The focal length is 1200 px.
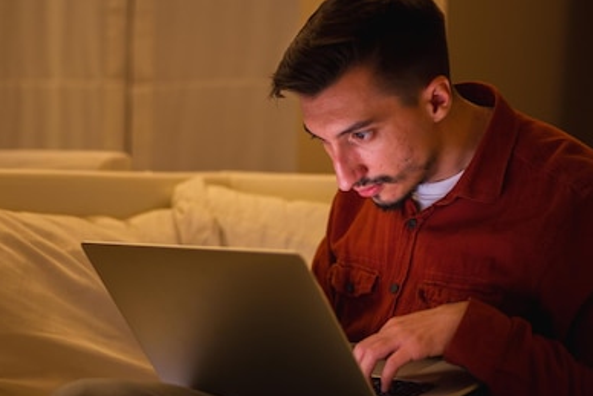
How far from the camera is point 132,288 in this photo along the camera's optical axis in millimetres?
1442

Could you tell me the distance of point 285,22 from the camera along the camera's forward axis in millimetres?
3533

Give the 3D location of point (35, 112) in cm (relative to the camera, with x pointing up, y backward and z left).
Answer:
(28, -393, 85)

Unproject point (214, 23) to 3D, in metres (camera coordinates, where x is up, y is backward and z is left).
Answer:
(0.53, -3.66, 0.25)

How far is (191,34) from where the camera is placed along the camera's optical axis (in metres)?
3.70

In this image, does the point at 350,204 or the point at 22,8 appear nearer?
the point at 350,204

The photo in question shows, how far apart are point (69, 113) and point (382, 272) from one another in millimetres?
2421

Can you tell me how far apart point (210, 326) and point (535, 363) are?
369 millimetres

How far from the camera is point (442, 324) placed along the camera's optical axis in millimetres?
1352

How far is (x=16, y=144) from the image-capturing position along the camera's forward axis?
3.95 meters

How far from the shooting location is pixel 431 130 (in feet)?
5.20

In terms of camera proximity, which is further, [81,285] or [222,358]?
[81,285]

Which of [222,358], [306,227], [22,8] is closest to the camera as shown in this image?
[222,358]

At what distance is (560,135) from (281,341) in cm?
51

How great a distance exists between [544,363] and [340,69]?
0.45m

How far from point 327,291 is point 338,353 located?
503 millimetres

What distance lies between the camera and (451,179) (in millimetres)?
1616

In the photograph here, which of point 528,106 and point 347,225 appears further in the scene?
point 528,106

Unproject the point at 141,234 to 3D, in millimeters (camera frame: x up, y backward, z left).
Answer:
(-70, -2305, 298)

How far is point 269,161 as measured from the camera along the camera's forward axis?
358cm

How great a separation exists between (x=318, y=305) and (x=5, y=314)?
0.89m

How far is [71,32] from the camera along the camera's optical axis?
3.89 meters

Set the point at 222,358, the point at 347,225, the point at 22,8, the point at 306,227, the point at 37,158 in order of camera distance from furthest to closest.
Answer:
the point at 22,8
the point at 37,158
the point at 306,227
the point at 347,225
the point at 222,358
